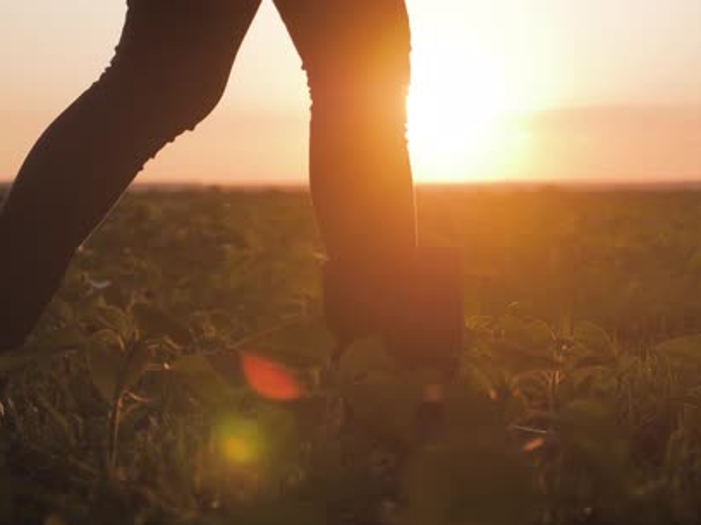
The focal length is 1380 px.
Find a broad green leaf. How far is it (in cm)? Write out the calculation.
Position in the image: (468, 491)
Opposite edges: (406, 491), (533, 493)
Size in pixels = sqrt((533 - 406)**2 + (493 - 491)**2) = 127 px
Real size ~ 9.8 cm
Depth = focal length * real size / size in pixels = 1380 * 9.8 / 127 = 106.5 cm
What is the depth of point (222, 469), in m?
1.39
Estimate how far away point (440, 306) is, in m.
1.76
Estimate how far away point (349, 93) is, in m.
1.75
